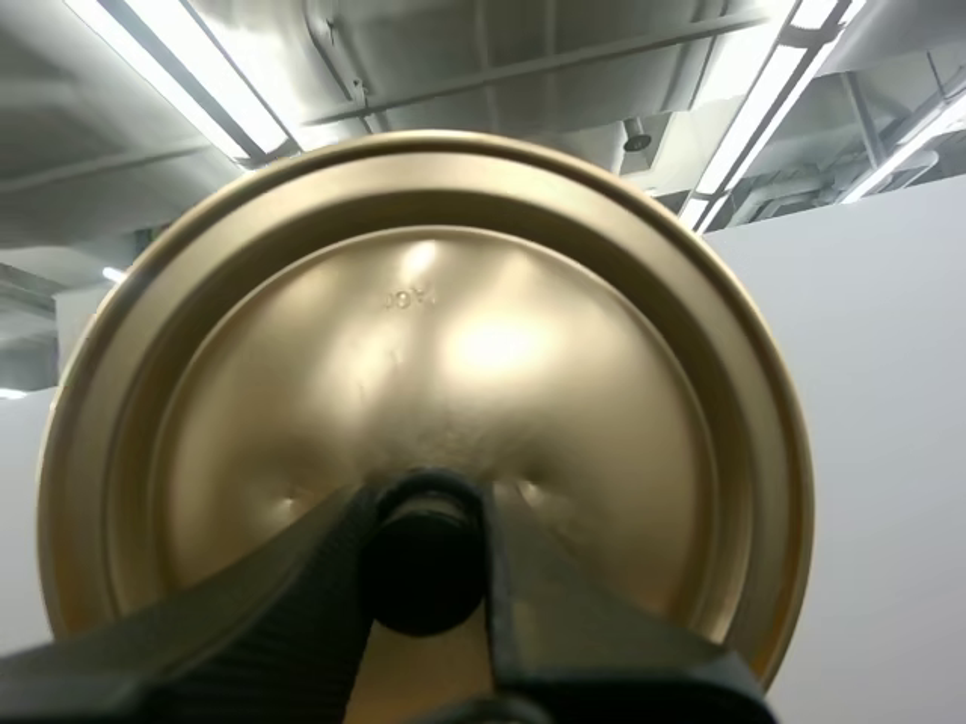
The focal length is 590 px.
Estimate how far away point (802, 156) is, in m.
3.911
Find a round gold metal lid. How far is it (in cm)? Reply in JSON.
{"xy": [390, 305], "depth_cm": 14.7}
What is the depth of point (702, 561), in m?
0.147
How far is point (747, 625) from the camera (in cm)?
14.1
